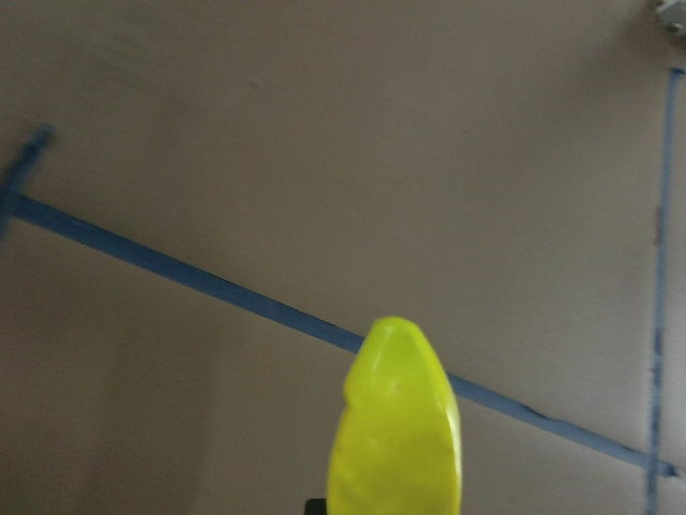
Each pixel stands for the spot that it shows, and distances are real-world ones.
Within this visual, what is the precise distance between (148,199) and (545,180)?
27.8cm

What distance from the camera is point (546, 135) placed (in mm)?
379

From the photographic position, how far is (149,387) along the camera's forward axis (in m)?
0.228

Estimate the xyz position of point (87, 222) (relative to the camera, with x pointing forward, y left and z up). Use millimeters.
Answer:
(227, 117, 17)

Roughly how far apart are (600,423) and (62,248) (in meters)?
0.358

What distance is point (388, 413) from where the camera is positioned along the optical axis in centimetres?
13.0

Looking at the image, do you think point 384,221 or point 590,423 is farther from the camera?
point 590,423

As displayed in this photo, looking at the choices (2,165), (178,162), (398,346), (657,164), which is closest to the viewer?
(398,346)

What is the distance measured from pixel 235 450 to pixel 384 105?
0.217m

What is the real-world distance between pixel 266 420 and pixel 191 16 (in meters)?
0.214

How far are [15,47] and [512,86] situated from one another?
313 mm

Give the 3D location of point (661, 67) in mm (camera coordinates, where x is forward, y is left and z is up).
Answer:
(470, -302, 183)

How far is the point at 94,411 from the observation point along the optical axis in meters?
0.216

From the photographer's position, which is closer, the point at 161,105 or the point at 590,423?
the point at 161,105

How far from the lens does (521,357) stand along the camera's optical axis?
332 mm

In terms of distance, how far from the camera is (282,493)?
24.7 centimetres

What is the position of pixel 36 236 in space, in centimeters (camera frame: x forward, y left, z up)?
(21.7, 13.4, 1.0)

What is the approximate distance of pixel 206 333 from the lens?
9.57 inches

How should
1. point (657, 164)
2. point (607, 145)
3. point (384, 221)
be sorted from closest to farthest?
1. point (384, 221)
2. point (607, 145)
3. point (657, 164)

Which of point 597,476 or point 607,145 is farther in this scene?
point 607,145

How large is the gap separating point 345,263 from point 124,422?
136 millimetres

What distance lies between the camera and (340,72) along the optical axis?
11.91 inches

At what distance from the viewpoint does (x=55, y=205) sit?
8.74 inches
